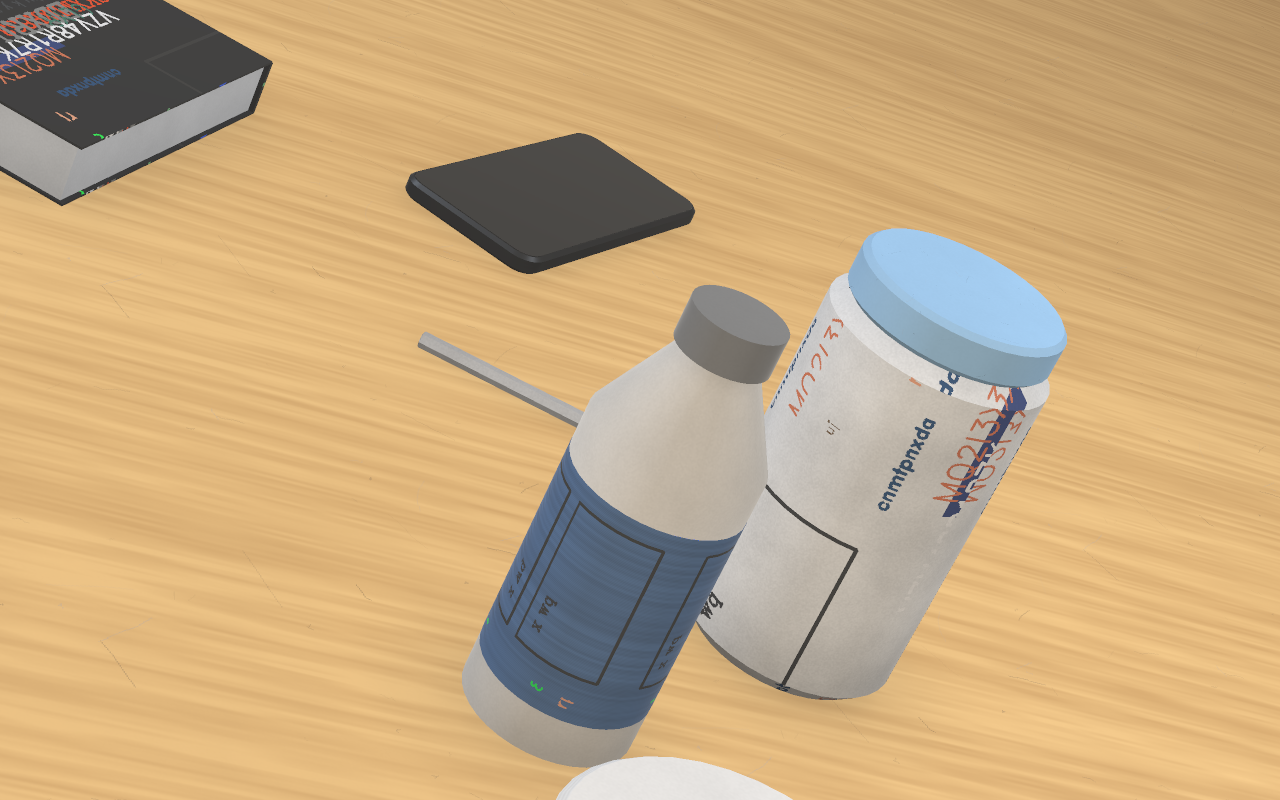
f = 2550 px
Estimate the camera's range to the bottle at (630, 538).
71.3cm.
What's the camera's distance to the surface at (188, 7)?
110.9cm.
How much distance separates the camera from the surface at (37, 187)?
91.4cm.
